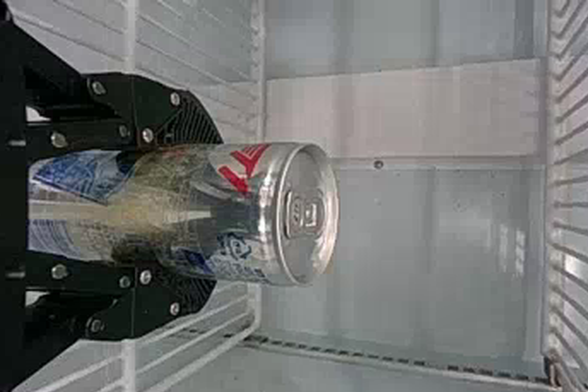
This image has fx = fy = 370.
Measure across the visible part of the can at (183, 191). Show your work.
True size: about 4.7 cm
Edges: (183, 146), (183, 274)
Size in the image = 274 - 146 = 128 px
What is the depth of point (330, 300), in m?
0.39
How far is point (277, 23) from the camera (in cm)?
40.6
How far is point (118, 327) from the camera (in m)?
0.12
